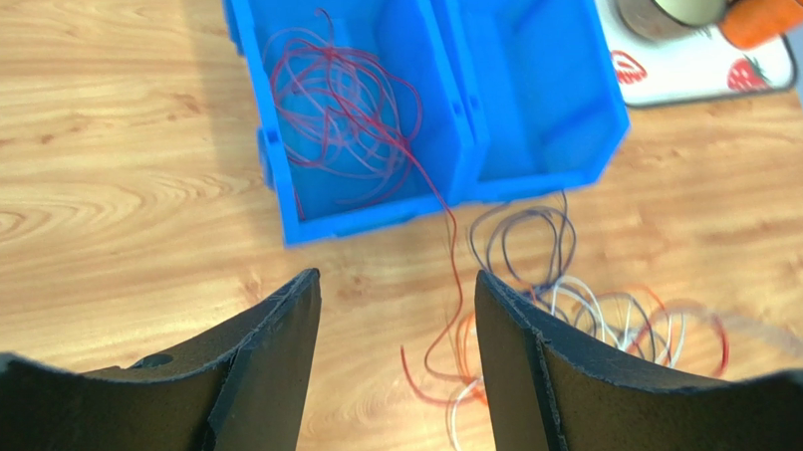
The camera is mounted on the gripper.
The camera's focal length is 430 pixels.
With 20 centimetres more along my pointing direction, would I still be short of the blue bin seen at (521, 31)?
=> Yes
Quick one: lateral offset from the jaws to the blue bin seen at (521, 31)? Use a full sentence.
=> To be in line with the blue bin seen at (521, 31), the fingertips should slide 13.3 centimetres to the right.
